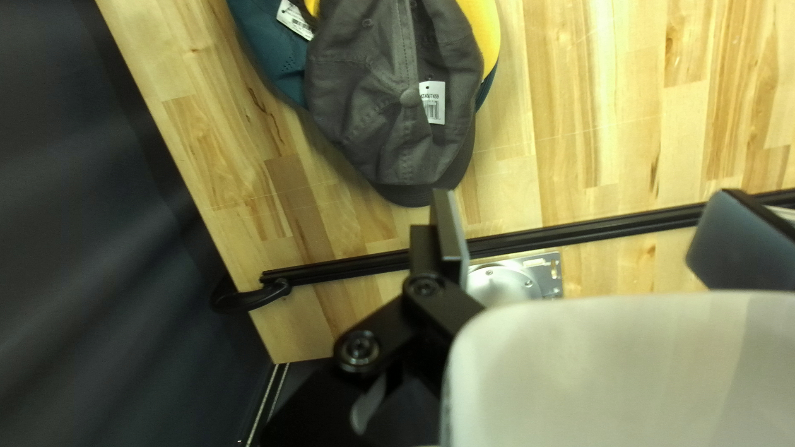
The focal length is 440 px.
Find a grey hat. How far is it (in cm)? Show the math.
Position in the image: (385, 106)
Edge pixels: (307, 103), (474, 103)
Size in the image = 474 - 307 = 167 px
Actual size ≈ 14.9 cm
Distance from the camera = focal length · actual size / size in the image = 440 · 14.9 / 167 = 39.3 cm
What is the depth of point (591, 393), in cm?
6.2
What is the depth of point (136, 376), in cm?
55.7
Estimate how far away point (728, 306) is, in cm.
7.6
